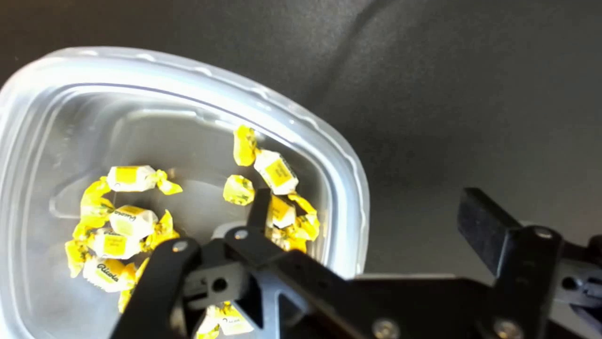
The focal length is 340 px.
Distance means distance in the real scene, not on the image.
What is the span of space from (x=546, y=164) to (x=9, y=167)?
0.27 m

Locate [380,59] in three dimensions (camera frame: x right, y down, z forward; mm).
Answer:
(42, -60, 185)

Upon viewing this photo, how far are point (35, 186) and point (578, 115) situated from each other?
0.929 ft

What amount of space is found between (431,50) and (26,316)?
0.25 m

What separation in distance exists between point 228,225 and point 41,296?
0.11 m

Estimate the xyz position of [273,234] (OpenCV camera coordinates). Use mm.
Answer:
(-15, 32, 175)

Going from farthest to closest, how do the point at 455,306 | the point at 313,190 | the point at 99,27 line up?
1. the point at 99,27
2. the point at 313,190
3. the point at 455,306

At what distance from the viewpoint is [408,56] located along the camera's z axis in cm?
18.3

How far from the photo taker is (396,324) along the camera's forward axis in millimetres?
70

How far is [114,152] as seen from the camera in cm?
19.1

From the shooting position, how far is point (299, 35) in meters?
0.19

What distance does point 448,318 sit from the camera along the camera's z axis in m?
0.08

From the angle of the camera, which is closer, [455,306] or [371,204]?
[455,306]

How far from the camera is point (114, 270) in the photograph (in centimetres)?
19.5

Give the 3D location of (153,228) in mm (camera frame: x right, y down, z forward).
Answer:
(-81, 31, 188)

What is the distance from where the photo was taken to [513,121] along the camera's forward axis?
7.23 inches

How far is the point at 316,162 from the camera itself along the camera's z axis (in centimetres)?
15.1

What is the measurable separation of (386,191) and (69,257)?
0.598 feet

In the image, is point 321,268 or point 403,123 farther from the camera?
point 403,123

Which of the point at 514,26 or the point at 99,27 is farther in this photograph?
the point at 99,27

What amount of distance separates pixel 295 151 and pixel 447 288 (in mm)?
99

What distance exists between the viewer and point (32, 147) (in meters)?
0.17

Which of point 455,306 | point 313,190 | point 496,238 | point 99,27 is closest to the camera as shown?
point 455,306
